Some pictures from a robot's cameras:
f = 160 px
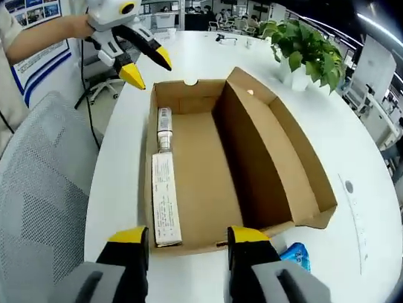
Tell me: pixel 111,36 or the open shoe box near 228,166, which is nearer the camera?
pixel 111,36
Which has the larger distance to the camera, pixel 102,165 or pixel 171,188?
pixel 102,165
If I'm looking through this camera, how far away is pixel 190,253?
4.7 in
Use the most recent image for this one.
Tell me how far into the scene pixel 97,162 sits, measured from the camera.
10.3 in
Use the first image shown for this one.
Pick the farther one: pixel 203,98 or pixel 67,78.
pixel 67,78
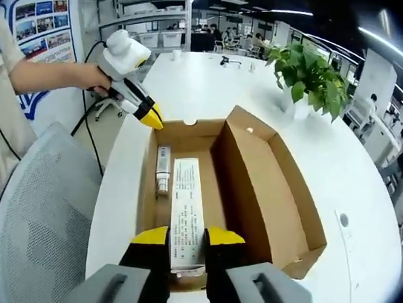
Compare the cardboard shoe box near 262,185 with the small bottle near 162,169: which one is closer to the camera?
the cardboard shoe box
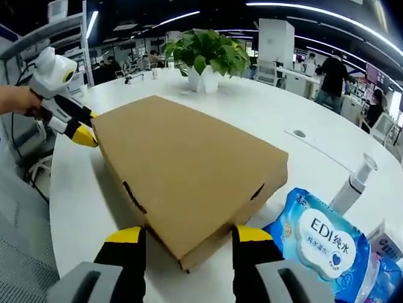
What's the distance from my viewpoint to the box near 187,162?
5.6 in
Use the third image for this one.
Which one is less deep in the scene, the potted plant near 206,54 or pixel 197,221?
pixel 197,221
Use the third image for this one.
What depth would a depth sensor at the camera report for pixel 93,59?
173.0 in
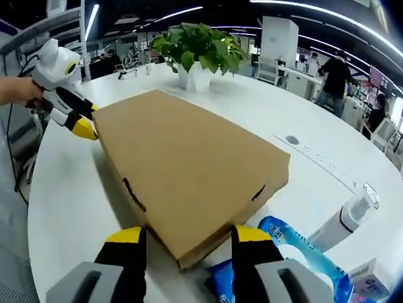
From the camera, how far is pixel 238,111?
18.4 in
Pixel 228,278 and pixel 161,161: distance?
4.8 in
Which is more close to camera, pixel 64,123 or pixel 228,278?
pixel 228,278
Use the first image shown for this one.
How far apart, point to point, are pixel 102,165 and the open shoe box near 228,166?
9.4 in
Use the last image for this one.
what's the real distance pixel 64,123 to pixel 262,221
12.3 in
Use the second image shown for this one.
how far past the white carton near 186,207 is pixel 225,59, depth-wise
37.9 in
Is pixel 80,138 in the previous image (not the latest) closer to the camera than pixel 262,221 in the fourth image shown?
no
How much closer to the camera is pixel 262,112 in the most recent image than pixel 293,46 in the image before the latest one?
135.3 in
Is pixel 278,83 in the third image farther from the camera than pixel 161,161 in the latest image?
yes
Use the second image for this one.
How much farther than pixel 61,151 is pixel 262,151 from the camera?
4.6 in
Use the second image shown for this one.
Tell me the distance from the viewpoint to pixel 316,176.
13.8 in
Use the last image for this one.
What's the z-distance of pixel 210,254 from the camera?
6.0 in
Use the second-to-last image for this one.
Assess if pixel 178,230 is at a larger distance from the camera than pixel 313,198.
no
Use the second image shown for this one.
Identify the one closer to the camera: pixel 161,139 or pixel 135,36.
pixel 161,139
